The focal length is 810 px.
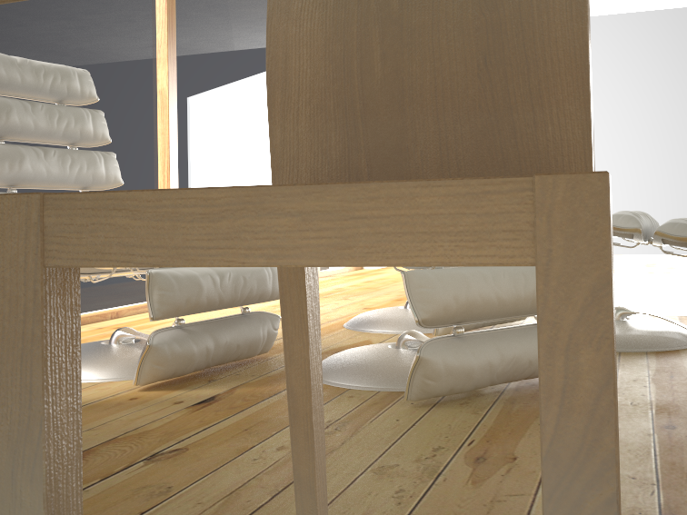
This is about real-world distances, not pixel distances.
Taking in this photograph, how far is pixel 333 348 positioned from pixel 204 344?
59 centimetres

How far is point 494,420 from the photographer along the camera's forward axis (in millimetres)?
1656

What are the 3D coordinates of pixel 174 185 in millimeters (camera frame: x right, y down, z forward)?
(-853, -363, 4080)

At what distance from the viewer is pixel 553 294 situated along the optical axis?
1.42 feet

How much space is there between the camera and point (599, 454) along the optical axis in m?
0.43

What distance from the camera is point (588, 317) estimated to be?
427 mm

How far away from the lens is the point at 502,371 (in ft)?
6.15

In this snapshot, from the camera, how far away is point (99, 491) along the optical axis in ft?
4.27

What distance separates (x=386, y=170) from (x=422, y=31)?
0.15m

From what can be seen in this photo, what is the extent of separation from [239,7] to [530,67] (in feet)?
14.0

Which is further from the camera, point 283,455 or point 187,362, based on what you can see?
point 187,362

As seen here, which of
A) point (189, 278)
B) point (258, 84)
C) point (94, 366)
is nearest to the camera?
point (189, 278)

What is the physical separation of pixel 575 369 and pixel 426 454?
3.44ft

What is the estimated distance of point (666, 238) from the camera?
2.34 meters

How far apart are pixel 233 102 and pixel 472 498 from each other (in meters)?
3.81

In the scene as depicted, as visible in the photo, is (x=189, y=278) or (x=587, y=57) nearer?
(x=587, y=57)

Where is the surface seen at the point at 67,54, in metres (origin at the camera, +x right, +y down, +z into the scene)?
(-1.15, -0.85, 3.35)

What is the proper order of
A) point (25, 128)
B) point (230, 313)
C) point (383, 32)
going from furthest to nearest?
point (230, 313), point (25, 128), point (383, 32)

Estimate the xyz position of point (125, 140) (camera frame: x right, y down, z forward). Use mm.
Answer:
(-1006, -543, 3737)

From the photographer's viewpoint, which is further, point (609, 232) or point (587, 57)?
point (587, 57)

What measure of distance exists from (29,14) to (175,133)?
1072 mm

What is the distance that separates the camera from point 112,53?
363cm

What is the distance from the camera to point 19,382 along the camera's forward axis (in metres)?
0.56
